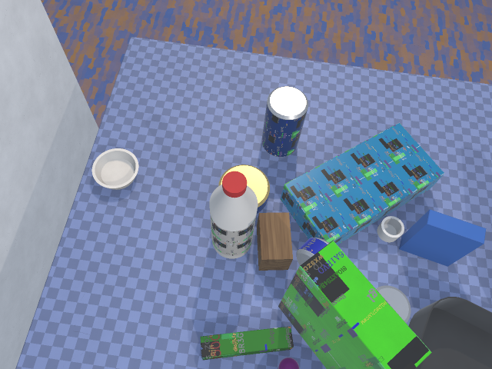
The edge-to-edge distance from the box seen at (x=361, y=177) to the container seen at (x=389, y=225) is 0.006m.
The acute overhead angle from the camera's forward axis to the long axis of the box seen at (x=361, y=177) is 54 degrees.
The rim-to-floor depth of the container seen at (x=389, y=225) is 0.022m.
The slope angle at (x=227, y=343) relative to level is 0 degrees.
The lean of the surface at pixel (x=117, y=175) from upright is 90 degrees.
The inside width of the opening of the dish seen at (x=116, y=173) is 0.068m.
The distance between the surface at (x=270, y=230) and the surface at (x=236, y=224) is 0.105m.
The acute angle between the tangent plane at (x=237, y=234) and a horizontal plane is 90 degrees.
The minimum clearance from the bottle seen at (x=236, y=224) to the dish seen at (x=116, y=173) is 0.159m.
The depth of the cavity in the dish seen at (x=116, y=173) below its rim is 0.016m.
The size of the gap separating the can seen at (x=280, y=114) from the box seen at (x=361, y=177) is 0.064m.
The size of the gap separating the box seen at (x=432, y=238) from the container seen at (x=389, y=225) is 0.005m.
